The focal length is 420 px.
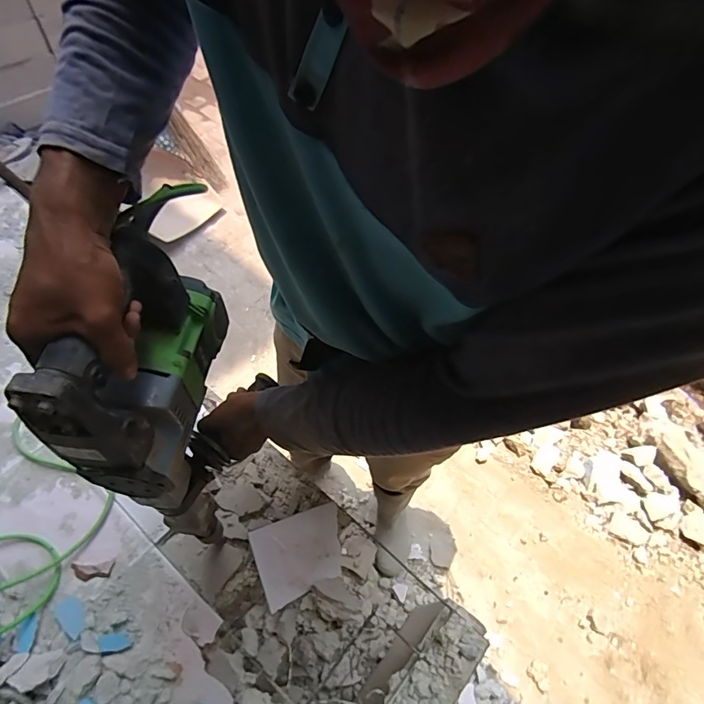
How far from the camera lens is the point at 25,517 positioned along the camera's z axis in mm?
740

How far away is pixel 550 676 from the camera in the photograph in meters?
1.153

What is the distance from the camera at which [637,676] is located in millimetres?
1197

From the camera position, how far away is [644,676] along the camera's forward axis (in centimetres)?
120.2

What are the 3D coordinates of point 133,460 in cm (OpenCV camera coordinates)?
(-19.2, 9.7, 36.6)

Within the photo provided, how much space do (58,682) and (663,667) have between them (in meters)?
1.633

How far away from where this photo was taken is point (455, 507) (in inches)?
55.17

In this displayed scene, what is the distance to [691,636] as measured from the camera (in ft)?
4.104

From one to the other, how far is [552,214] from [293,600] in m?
0.737

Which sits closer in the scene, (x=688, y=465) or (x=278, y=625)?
(x=278, y=625)

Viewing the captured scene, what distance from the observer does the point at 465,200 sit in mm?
197

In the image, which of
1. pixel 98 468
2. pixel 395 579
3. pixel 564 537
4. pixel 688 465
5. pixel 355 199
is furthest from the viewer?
pixel 688 465

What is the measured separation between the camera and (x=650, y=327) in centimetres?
18.4

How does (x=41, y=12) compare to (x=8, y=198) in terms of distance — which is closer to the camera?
(x=8, y=198)

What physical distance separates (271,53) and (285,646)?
794mm

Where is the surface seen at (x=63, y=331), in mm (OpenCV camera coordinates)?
(-213, -13, 316)

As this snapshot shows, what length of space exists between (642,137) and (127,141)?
348 mm

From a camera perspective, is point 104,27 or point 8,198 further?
point 8,198

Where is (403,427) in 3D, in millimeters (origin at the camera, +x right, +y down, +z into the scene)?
(43, 64, 348)

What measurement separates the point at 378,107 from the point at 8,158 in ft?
6.635

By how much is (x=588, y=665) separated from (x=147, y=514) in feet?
4.428

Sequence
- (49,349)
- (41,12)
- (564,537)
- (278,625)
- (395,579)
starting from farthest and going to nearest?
(41,12) → (564,537) → (395,579) → (278,625) → (49,349)

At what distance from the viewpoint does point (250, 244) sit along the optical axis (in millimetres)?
2030
